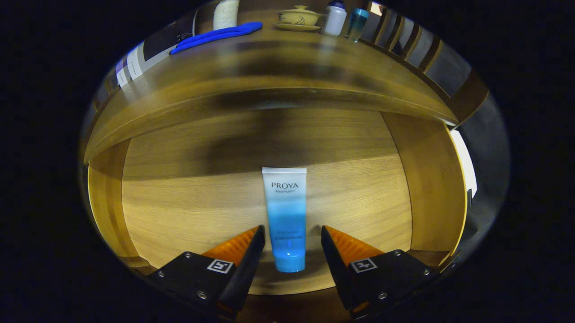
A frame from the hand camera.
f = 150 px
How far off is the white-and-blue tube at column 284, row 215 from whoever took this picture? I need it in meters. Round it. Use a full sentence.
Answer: From where the picture was taken, the white-and-blue tube at column 284, row 215 is about 0.13 m away.
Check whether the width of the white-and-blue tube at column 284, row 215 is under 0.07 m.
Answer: yes
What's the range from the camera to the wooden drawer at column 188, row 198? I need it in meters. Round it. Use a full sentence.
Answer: The depth of the wooden drawer at column 188, row 198 is 0.14 m.
